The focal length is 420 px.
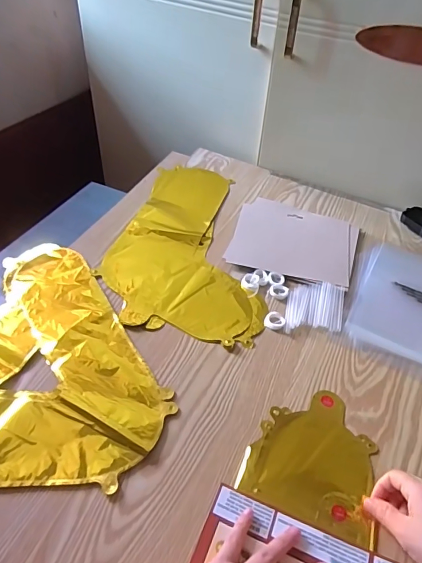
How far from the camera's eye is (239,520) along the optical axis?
414 millimetres

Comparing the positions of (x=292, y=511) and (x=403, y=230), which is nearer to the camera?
(x=292, y=511)

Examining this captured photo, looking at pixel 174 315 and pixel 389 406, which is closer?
pixel 389 406

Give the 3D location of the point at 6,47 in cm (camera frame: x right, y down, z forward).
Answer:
(-49.5, -56.4, 101.8)

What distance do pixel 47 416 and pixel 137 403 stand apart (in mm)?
101

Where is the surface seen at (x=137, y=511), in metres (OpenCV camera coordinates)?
(-0.073, 0.230, 0.421)

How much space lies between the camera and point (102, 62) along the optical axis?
104.1 cm

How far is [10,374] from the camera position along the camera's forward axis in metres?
0.519

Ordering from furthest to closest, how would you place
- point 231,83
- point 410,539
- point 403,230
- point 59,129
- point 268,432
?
1. point 231,83
2. point 59,129
3. point 403,230
4. point 268,432
5. point 410,539

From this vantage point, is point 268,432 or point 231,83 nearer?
point 268,432

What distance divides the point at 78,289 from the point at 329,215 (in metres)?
0.473

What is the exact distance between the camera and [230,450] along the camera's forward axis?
469 mm

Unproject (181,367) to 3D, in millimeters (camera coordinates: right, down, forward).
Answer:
(-38, 111, 544)

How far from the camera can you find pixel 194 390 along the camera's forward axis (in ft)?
1.706

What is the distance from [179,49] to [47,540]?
1136 mm

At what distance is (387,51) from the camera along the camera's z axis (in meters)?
0.671

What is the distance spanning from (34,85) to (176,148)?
1.351ft

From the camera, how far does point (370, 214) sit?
2.626ft

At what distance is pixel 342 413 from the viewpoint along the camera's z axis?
1.670ft

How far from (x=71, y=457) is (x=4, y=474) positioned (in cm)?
6.7

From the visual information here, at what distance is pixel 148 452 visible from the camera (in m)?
0.460

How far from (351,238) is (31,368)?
21.45 inches

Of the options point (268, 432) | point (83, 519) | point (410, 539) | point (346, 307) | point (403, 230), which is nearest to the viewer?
point (410, 539)
